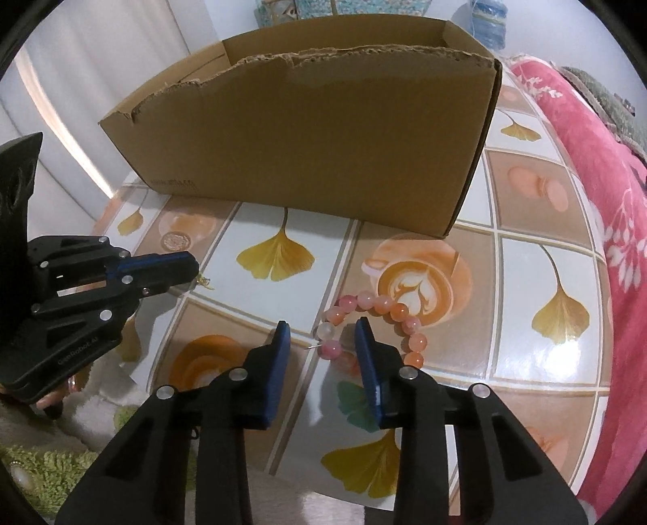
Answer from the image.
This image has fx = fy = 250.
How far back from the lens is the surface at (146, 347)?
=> About 141 mm.
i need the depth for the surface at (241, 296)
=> About 149 mm.
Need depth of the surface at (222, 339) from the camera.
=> About 138 mm.
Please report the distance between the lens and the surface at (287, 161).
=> About 133 mm.
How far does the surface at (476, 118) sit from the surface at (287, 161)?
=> About 102 mm.
